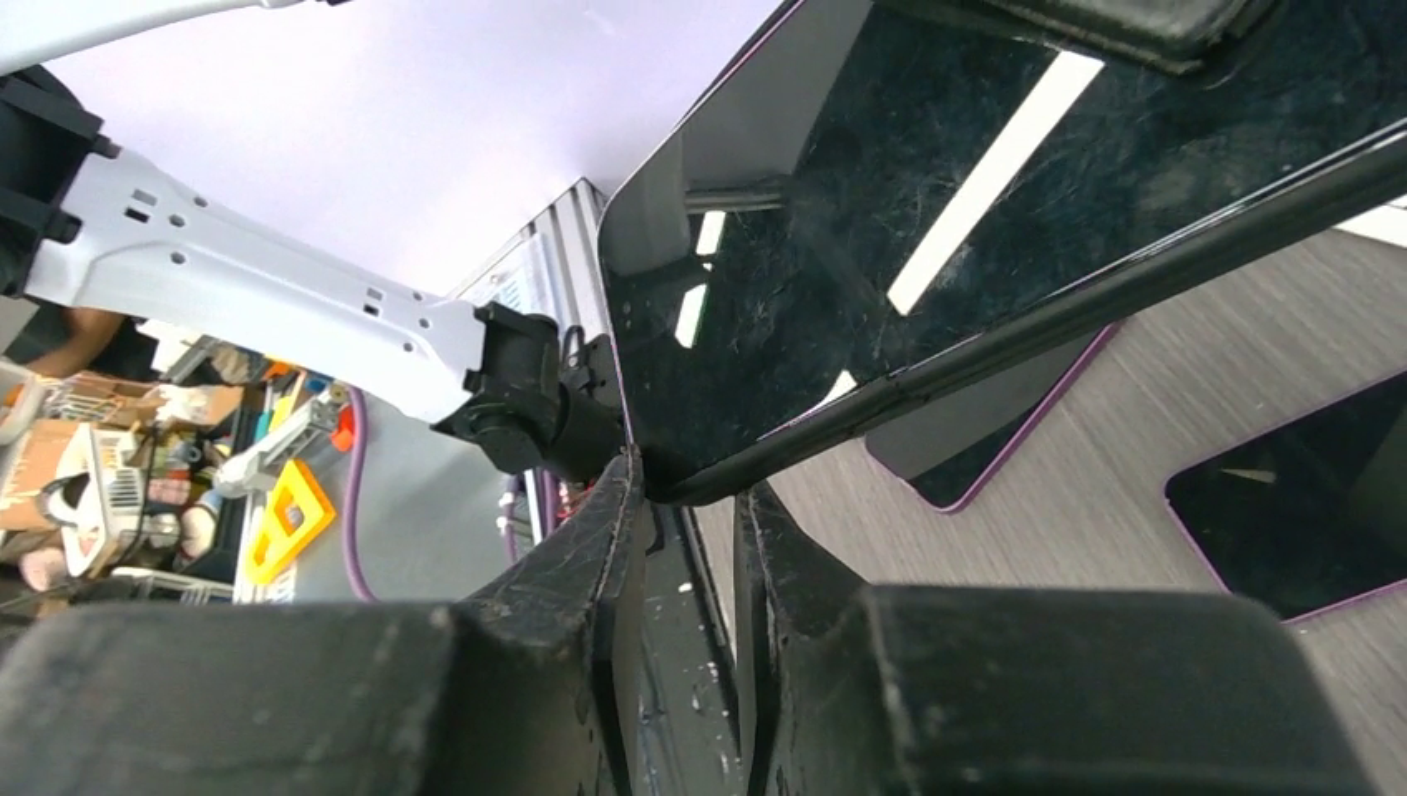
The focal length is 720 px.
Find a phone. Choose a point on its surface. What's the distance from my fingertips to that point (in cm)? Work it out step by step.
Where the fingertips would meet: pixel (692, 481), depth ≈ 14.9 cm
Phone: pixel (1286, 506), depth ≈ 29.2 cm
Forward = object depth - fingertip depth = 29.2 - 14.9 = 14.3 cm
Right of the fingertips ≈ 24.2 cm
Down from the fingertips ≈ 2.7 cm
Straight-line distance = √(forward² + right² + down²) = √(14.3² + 24.2² + 2.7²) = 28.2 cm
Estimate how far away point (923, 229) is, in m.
0.104
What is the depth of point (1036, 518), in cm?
35.4
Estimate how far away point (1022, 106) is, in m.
0.095
